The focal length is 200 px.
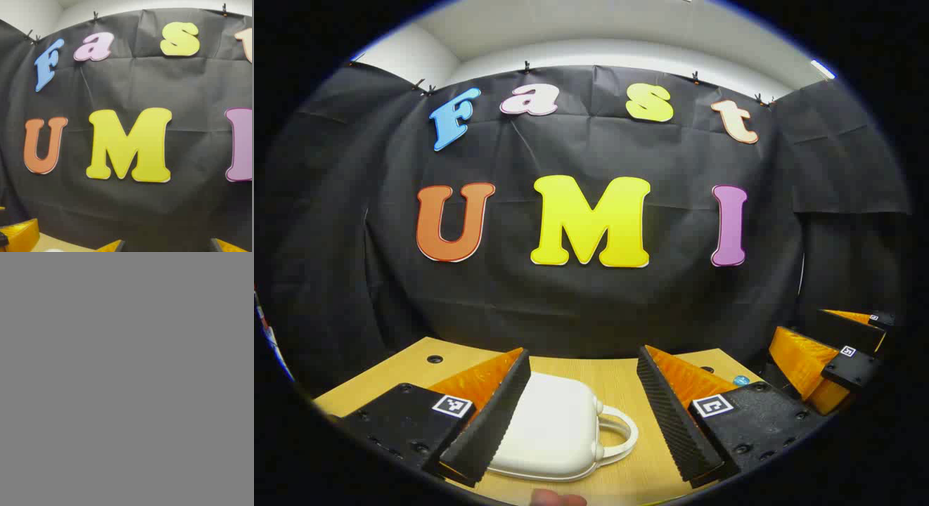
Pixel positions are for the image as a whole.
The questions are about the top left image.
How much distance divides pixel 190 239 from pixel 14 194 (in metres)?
1.03

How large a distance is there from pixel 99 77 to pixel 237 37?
792mm

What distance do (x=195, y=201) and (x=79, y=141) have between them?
0.59 metres

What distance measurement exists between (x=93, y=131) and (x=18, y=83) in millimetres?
804

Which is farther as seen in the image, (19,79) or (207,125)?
(19,79)

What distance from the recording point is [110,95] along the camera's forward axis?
0.92 meters

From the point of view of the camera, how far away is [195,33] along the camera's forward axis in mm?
928

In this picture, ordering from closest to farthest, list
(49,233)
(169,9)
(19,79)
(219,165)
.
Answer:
1. (219,165)
2. (49,233)
3. (169,9)
4. (19,79)

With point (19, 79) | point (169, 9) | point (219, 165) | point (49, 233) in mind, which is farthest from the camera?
point (19, 79)

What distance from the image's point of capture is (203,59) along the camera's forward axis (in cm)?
85.9

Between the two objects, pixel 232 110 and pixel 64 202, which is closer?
pixel 232 110

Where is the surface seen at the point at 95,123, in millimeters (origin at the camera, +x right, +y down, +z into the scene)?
(-141, -17, 888)

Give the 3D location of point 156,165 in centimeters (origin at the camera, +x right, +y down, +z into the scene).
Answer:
(11.4, 17.2, 73.2)

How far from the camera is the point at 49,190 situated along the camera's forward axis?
2.895 feet

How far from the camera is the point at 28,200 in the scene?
0.92m

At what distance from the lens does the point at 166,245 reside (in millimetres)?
629

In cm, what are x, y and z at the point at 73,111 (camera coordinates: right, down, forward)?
(-27.1, -9.0, 97.8)

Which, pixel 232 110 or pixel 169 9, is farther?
pixel 169 9

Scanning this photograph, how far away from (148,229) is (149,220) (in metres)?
0.04

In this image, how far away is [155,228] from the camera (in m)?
0.66

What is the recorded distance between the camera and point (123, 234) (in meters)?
0.69

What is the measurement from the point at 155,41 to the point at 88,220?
3.423 feet

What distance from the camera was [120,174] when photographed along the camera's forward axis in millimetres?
772
